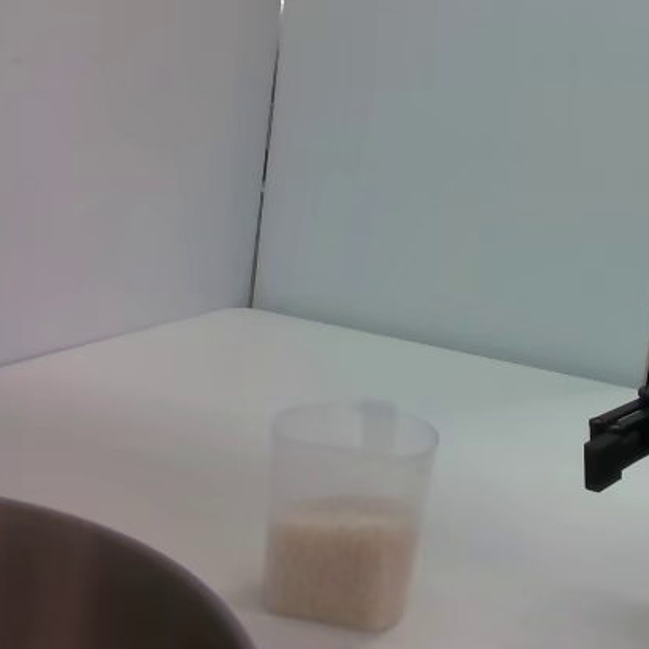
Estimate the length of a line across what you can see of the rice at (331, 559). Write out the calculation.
Actual size: about 5.8 cm
Edges: (269, 553), (409, 567)
Apparent size = sqrt((409 - 269)^2 + (567 - 553)^2) = 141 px
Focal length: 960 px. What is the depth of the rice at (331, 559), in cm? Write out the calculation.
Distance = focal length * actual size / apparent size = 960 * 5.8 / 141 = 39.5 cm
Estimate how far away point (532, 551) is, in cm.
49.5
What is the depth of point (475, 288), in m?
0.906
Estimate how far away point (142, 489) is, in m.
0.503
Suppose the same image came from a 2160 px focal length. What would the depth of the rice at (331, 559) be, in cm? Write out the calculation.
Distance = focal length * actual size / apparent size = 2160 * 5.8 / 141 = 88.9 cm
